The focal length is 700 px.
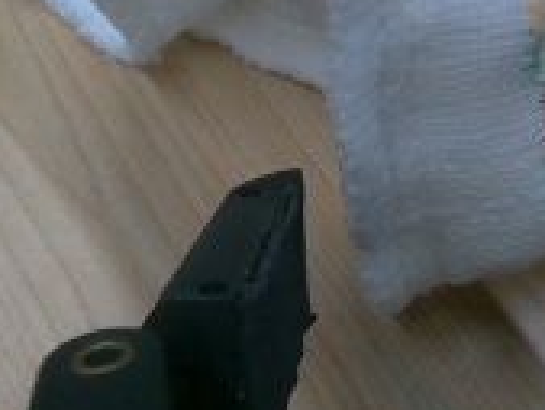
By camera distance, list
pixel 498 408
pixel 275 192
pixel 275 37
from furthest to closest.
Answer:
pixel 275 37 → pixel 498 408 → pixel 275 192

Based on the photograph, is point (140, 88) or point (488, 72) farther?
point (140, 88)

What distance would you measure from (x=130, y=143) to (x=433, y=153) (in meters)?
0.064

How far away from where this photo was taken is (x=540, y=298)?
0.123m

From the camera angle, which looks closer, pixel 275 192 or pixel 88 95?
pixel 275 192

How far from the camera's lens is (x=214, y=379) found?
0.233ft

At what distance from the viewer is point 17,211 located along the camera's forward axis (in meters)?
0.137

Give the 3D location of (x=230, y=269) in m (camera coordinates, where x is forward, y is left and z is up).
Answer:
(0.073, 0.004, -0.006)

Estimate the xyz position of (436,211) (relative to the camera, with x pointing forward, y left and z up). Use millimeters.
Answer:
(106, -25, -1)

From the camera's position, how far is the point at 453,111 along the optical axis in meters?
0.101

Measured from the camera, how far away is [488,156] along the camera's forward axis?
104mm

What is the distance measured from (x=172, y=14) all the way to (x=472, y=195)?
2.71 inches

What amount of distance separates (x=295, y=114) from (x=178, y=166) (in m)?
0.024

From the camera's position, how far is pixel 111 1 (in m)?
0.135

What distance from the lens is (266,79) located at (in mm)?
145

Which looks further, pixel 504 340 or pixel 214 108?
pixel 214 108

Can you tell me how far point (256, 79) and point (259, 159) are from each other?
1.8 centimetres

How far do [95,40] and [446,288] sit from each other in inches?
3.39

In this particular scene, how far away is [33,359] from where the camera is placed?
127mm

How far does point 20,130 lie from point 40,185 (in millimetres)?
13

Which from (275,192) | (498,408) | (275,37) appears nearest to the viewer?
(275,192)

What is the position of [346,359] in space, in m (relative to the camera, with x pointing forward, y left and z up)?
(0.122, -0.013, -0.027)

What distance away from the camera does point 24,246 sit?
0.135 m
